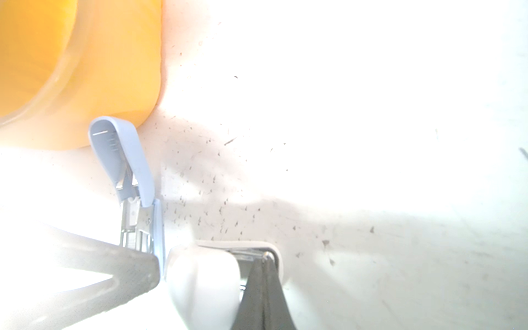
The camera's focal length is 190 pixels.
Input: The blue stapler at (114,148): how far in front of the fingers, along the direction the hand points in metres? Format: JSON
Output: {"estimate_m": 0.057}
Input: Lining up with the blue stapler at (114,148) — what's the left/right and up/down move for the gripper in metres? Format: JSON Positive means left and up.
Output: {"left_m": 0.101, "up_m": 0.038}
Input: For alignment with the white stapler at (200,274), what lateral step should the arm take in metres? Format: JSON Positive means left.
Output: {"left_m": 0.023}
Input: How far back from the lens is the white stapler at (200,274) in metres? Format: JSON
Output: {"estimate_m": 0.070}
